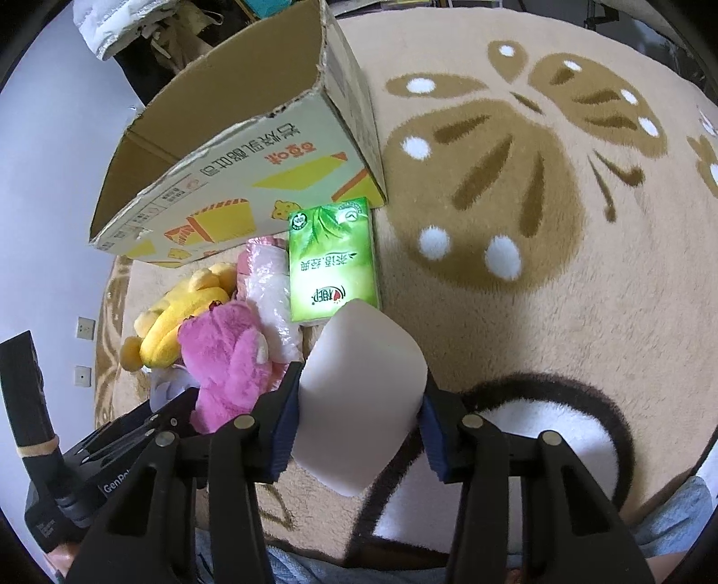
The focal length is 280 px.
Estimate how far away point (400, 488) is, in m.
0.144
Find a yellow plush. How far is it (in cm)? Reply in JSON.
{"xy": [155, 347], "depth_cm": 15.5}
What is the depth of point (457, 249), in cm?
16.3
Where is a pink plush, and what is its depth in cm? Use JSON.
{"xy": [220, 341], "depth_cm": 13.8}
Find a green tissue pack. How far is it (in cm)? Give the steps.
Location: (332, 270)
Endpoints: (290, 266), (374, 257)
Apparent size = sqrt((374 - 290)^2 + (266 - 257)^2) = 84 px
Actual size ≈ 5.1 cm
Depth = focal length * actual size / apparent size = 280 * 5.1 / 84 = 17.0 cm
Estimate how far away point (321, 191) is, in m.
0.155
